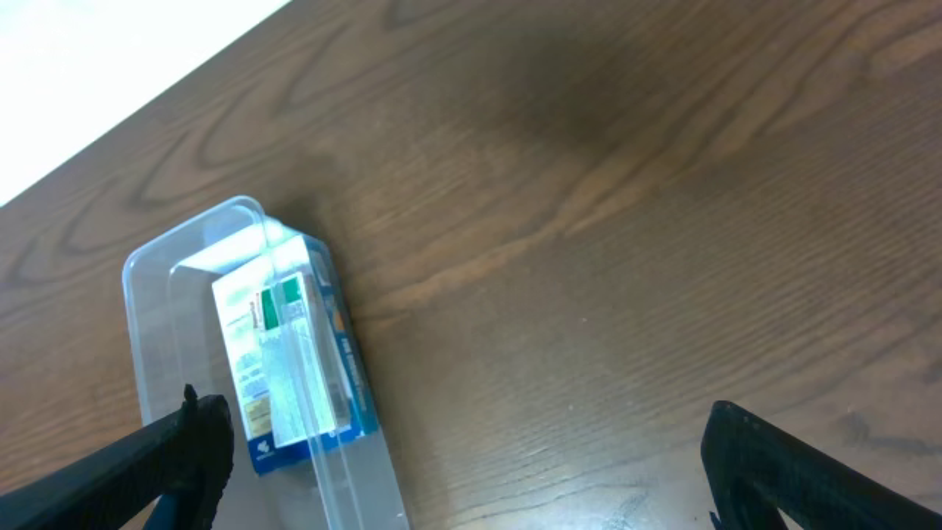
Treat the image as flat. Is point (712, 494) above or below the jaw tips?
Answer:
below
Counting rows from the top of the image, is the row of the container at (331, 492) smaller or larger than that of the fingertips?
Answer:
larger
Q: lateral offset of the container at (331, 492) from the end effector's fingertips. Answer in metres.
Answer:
0.088 to the left
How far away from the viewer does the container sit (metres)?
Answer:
0.306
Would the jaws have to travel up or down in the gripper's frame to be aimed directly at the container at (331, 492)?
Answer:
down
